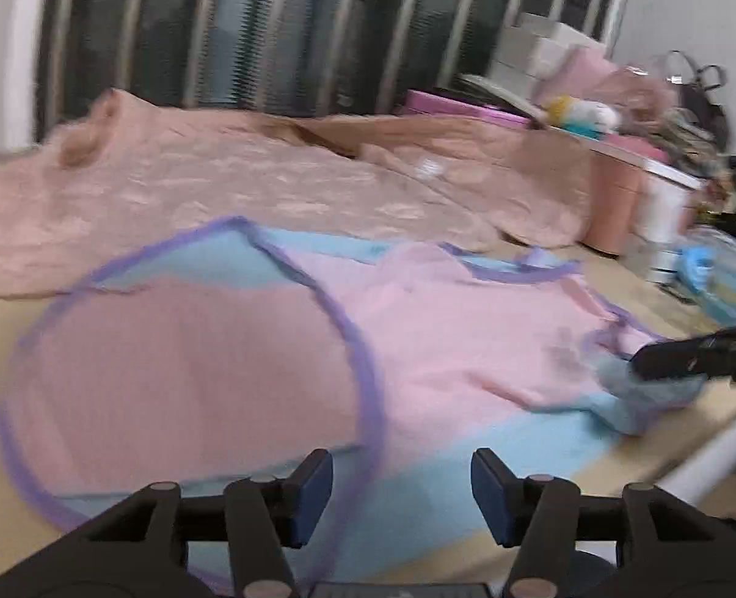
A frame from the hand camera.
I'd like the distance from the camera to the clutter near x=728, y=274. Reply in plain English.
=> Along the camera's viewing axis, the clutter near x=728, y=274 is 37.5 cm out.
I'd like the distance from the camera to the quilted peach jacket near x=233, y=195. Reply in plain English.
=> Along the camera's viewing axis, the quilted peach jacket near x=233, y=195 is 50.0 cm out.
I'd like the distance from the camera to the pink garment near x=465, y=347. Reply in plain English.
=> Along the camera's viewing axis, the pink garment near x=465, y=347 is 29.8 cm out.
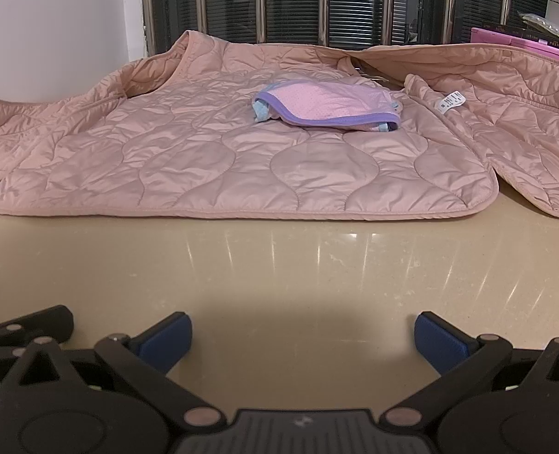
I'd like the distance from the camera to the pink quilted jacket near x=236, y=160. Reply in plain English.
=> Along the camera's viewing axis, the pink quilted jacket near x=236, y=160 is 29.3 cm out.
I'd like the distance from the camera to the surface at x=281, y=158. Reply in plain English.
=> Along the camera's viewing axis, the surface at x=281, y=158 is 29.0 cm out.
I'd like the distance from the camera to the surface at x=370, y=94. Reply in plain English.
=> Along the camera's viewing axis, the surface at x=370, y=94 is 36.5 cm out.
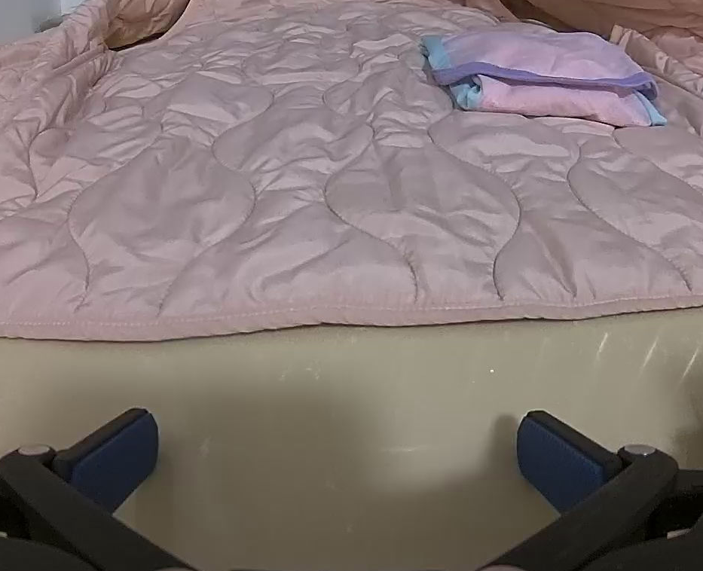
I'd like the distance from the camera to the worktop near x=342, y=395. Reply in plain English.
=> Along the camera's viewing axis, the worktop near x=342, y=395 is 17.2 cm out.
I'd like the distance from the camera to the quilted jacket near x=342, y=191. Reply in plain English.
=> Along the camera's viewing axis, the quilted jacket near x=342, y=191 is 25.0 cm out.
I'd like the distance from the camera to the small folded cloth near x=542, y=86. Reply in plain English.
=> Along the camera's viewing axis, the small folded cloth near x=542, y=86 is 33.3 cm out.
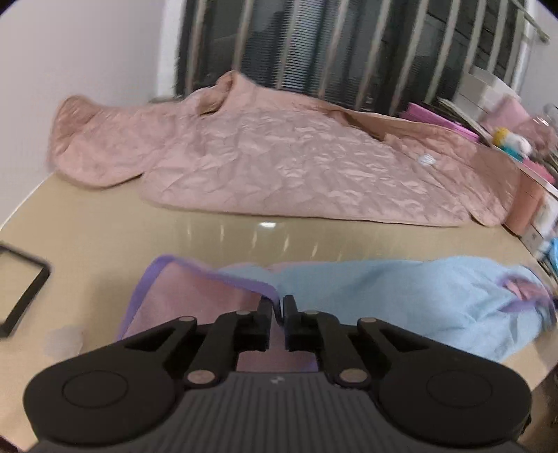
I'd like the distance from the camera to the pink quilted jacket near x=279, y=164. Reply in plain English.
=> Along the camera's viewing axis, the pink quilted jacket near x=279, y=164 is 37.1 cm out.
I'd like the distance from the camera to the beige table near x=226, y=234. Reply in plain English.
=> Along the camera's viewing axis, the beige table near x=226, y=234 is 24.7 cm out.
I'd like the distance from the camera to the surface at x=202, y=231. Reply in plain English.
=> Along the camera's viewing axis, the surface at x=202, y=231 is 24.5 cm out.
